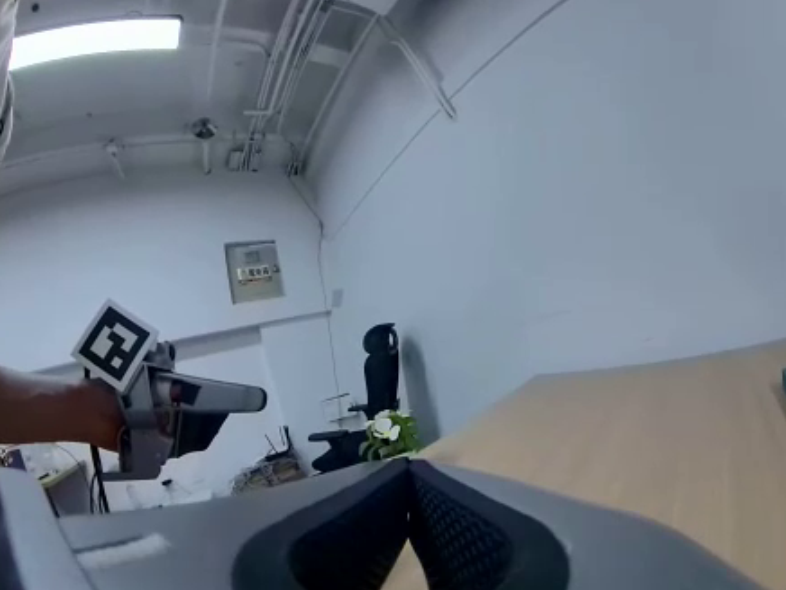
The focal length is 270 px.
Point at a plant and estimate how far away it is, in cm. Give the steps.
Pixel: (392, 435)
Opposite edges: (366, 435), (417, 435)
Size in pixels = 417 - 366 = 51 px
True size: about 9.8 cm
Distance from the camera = focal length * true size / size in pixels = 270 * 9.8 / 51 = 51.9 cm
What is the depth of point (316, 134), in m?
1.99
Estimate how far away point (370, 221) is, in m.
1.78
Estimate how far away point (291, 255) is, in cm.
228.2
